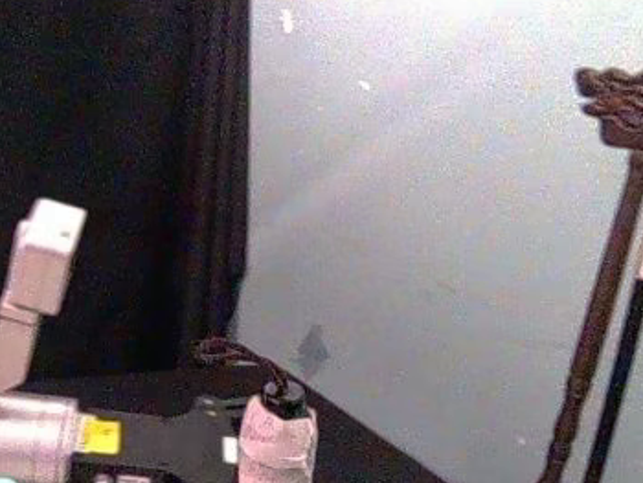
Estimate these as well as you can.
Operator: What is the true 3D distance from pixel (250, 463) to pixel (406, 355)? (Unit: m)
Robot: Roughly 0.663 meters
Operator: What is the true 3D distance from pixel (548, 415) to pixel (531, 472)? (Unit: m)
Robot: Roughly 0.055 meters
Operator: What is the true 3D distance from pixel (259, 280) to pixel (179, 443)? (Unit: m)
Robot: Roughly 0.623 meters
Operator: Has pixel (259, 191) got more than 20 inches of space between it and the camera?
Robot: Yep
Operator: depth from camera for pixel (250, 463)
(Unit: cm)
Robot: Roughly 12.3 centimeters
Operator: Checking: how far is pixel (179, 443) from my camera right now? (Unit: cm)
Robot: Roughly 41.8 centimeters
